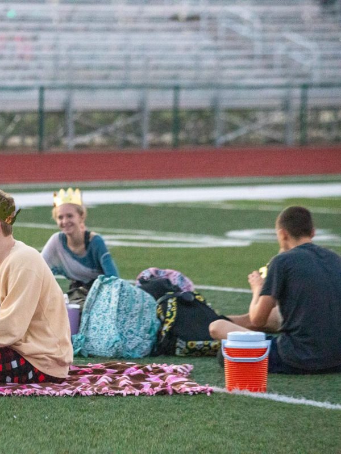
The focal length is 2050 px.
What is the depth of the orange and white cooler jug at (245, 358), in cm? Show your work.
Opposite edges: (247, 331), (247, 391)
Physical size ≈ 32.5 cm
Apparent size = 391 - 331 = 60 px
Depth = focal length · physical size / apparent size = 2050 · 32.5 / 60 = 1110.4 cm
